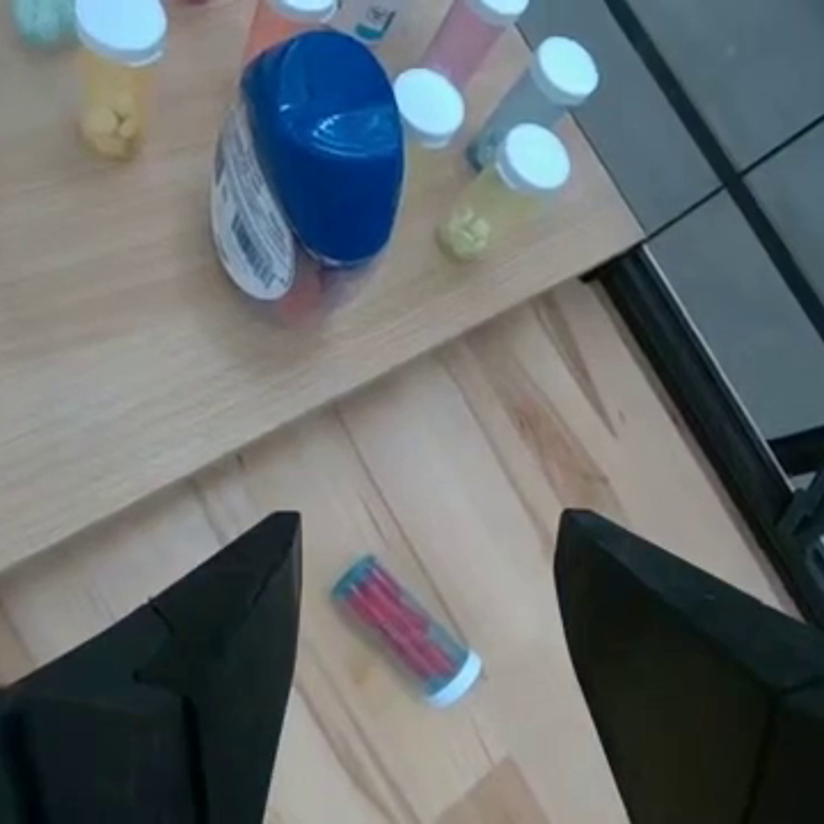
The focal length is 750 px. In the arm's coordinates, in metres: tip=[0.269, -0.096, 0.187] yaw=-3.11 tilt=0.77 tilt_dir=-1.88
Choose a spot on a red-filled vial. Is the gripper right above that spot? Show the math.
Red-filled vial: pixel (440, 664)
Where the gripper would land: (249, 625)
Error right in the picture ≈ 0.081 m
Error up in the picture ≈ -0.011 m
Picture right, in the arm's axes = (cos(yaw), sin(yaw)) = (cos(-3.11), sin(-3.11)) = (-1.000, -0.032)
Picture up, in the arm's axes = (-sin(yaw), cos(yaw)) = (0.032, -1.000)
Move = error right · picture right + error up · picture up = 0.081 · (-1.000, -0.032) + (-0.011) · (0.032, -1.000) = (-0.081, 0.008) m
New position = tip + move = (0.269, -0.096) + (-0.081, 0.008) = (0.188, -0.088) m
Length of the move = √((-0.081)² + 0.008²) = 0.081 m
Lined up (within 0.02 m)? 0.081 ≥ 0.02, so no
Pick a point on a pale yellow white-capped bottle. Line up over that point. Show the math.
Pale yellow white-capped bottle: pixel (127, 72)
Where the gripper would land: (249, 625)
Error right in the picture ≈ -0.058 m
Error up in the picture ≈ 0.158 m
Picture right, in the arm's axes = (cos(yaw), sin(yaw)) = (cos(-3.11), sin(-3.11)) = (-1.000, -0.032)
Picture up, in the arm's axes = (-sin(yaw), cos(yaw)) = (0.032, -1.000)
Move = error right · picture right + error up · picture up = -0.058 · (-1.000, -0.032) + 0.158 · (0.032, -1.000) = (0.063, -0.156) m
New position = tip + move = (0.269, -0.096) + (0.063, -0.156) = (0.332, -0.252) m
Length of the move = √(0.063² + (-0.156)²) = 0.168 m
Already lined up (within 0.02 m)? 0.168 ≥ 0.02, so no
